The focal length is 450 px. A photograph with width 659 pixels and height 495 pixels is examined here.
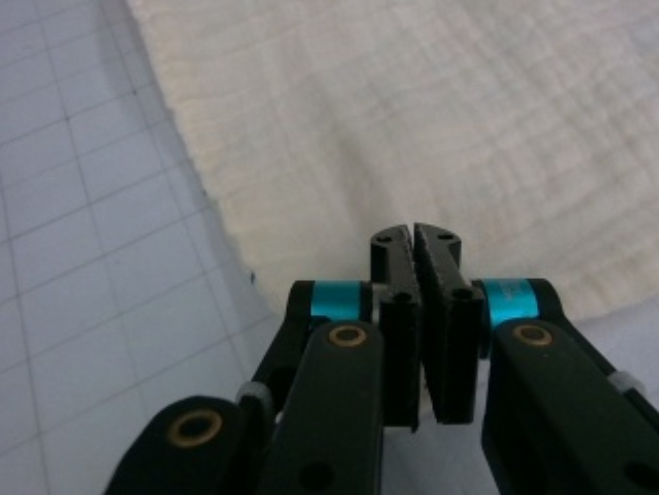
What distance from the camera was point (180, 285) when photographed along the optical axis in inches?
4.77

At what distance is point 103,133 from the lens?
0.495ft

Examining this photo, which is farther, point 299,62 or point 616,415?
point 299,62

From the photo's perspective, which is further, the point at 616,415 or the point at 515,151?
the point at 515,151

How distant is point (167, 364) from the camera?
112mm

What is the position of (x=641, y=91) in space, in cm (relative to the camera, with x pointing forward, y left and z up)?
(13.0, -9.6, 4.8)

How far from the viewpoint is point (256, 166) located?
136mm

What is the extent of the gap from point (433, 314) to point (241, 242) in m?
0.062

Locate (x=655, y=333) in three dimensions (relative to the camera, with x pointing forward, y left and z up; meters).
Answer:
(0.098, -0.076, -0.020)

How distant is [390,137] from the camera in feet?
0.440

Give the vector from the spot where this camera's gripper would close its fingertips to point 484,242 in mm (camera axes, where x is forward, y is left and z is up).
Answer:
(3, -23, 8)

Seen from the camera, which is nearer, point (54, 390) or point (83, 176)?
point (54, 390)

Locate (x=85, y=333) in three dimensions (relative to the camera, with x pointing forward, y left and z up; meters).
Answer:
(0.119, 0.062, -0.022)

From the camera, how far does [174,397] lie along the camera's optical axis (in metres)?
0.108

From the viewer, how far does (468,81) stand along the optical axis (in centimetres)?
14.1

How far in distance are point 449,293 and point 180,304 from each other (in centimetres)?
7.3

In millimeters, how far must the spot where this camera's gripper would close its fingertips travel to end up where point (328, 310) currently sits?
35

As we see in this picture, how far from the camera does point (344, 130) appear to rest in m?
0.138

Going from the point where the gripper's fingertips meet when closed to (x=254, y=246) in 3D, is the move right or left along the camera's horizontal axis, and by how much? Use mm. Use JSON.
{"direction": "left", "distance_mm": 38}

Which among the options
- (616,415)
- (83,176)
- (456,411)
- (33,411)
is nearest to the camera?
(616,415)

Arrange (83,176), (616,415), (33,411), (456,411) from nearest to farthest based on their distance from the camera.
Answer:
(616,415) → (456,411) → (33,411) → (83,176)

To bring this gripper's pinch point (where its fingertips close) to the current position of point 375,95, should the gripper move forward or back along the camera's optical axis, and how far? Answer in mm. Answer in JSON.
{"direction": "forward", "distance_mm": 31}

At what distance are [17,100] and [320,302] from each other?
0.483 feet

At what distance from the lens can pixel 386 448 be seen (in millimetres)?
88

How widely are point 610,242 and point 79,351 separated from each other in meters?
0.138

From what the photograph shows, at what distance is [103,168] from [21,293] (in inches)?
1.69
